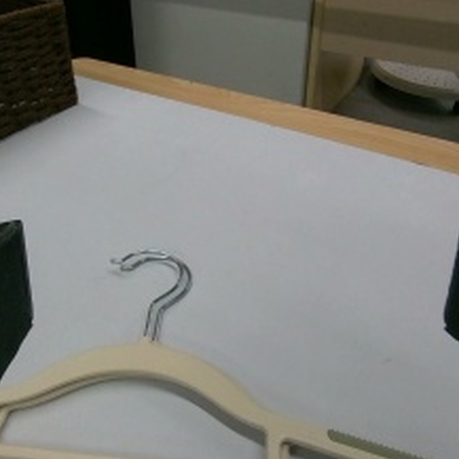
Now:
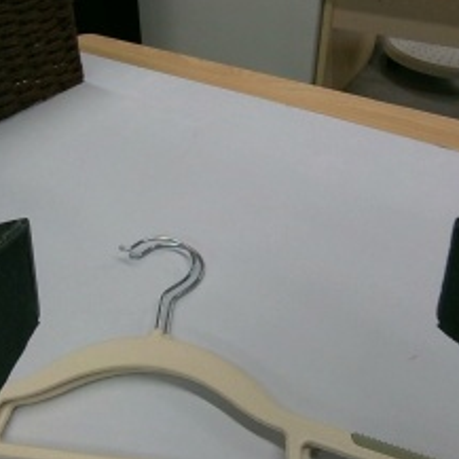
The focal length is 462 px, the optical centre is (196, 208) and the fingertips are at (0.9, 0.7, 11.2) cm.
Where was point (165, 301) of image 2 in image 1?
[154, 310]
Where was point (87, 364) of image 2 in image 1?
[79, 370]
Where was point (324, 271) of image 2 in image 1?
[307, 282]
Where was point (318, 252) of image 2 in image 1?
[301, 264]
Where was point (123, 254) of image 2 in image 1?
[114, 267]
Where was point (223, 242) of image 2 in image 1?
[210, 255]
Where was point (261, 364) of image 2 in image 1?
[244, 369]
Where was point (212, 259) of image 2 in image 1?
[199, 271]
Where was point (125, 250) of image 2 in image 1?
[116, 263]
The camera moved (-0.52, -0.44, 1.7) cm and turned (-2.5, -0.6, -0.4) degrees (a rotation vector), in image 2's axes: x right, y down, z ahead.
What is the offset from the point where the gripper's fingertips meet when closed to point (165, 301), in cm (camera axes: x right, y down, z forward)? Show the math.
Match in image 1: (154, 310)
Lens distortion: small, but there's too little parallax to triangulate reliably
Depth by eye: about 28.4 cm
Right of the camera = (x - centre x) * depth / focal length = (165 - 196) * 28.4 / 462 = -1.9 cm
Down from the camera = (y - centre y) * depth / focal length = (301 - 208) * 28.4 / 462 = 5.7 cm
From the fingertips = (right, down, depth) - fingertips = (-1.9, 5.7, 28.4) - (0.9, 0.7, 11.2) = (-2.8, 5.0, 17.2) cm
Between the fingers? no
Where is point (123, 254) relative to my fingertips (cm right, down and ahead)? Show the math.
Match in image 1: (114, 267)
Lens distortion: small
Without the rotation = (114, 267) rotated by (2.5, 0.6, 0.4) degrees = (119, 246)
Parallax in y = 246 - 254 = -8 px, too small to triangulate
Depth by eye: about 31.7 cm
Right of the camera = (x - centre x) * depth / focal length = (123 - 196) * 31.7 / 462 = -5.0 cm
Down from the camera = (y - centre y) * depth / focal length = (254 - 208) * 31.7 / 462 = 3.2 cm
From the fingertips = (right, down, depth) - fingertips = (-5.0, 3.2, 31.7) - (0.9, 0.7, 11.2) = (-5.9, 2.5, 20.5) cm
Between the fingers? no
